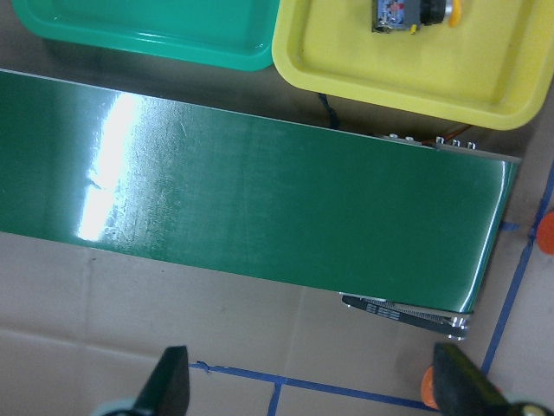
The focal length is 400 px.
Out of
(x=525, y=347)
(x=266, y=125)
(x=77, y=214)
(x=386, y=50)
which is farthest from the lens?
(x=525, y=347)

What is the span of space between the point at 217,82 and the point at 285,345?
0.311m

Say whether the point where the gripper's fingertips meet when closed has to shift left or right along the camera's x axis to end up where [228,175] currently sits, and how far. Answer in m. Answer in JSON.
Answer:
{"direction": "left", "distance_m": 0.060}

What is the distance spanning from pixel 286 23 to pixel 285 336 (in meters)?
0.343

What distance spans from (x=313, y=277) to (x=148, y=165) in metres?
0.186

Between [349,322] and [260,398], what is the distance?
0.150 m

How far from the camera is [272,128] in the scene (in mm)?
354

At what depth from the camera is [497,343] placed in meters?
0.473

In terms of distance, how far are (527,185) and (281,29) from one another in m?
0.306

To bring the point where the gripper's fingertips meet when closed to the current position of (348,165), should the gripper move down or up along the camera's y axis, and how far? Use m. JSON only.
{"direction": "up", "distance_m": 0.095}

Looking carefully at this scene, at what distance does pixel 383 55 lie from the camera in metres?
0.403

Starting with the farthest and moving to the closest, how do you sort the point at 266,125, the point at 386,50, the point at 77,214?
1. the point at 386,50
2. the point at 77,214
3. the point at 266,125

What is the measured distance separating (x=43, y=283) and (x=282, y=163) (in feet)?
1.089

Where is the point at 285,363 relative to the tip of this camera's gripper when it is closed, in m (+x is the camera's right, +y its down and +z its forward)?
(-0.007, 0.133, 0.328)

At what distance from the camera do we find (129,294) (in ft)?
1.552

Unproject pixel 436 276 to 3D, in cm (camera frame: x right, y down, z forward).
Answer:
(14.7, 6.7, 38.0)

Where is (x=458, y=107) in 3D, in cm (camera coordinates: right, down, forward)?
(17.1, -9.5, 38.8)

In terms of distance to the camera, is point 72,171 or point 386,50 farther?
point 386,50

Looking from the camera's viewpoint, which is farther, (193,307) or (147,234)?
(193,307)

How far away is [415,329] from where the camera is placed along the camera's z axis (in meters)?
0.473

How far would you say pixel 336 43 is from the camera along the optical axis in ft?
1.317

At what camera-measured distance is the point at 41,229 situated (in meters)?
0.379

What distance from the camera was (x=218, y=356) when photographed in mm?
489

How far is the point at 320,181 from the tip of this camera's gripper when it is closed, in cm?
22.0

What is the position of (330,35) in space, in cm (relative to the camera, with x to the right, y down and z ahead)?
(4.8, -16.9, 40.0)

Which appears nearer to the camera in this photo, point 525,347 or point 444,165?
point 444,165

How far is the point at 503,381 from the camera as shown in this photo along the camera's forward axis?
0.485 meters
